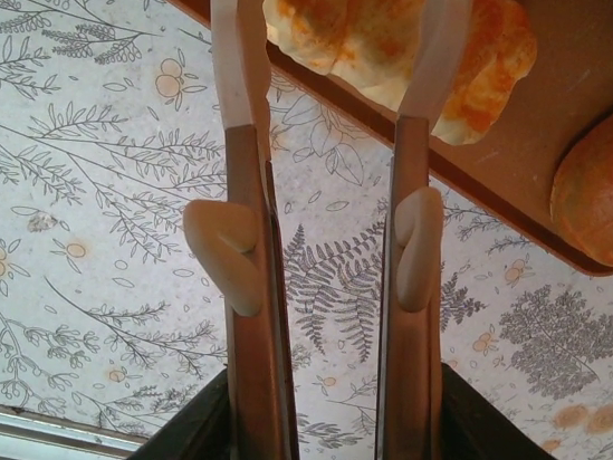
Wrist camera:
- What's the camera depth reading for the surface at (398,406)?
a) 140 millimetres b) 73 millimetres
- b) 73 millimetres
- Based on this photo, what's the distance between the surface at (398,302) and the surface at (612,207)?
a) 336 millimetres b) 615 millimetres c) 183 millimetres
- c) 183 millimetres
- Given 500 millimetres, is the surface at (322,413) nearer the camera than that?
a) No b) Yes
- b) Yes
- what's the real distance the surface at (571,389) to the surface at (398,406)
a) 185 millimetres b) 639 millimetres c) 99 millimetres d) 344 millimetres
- d) 344 millimetres
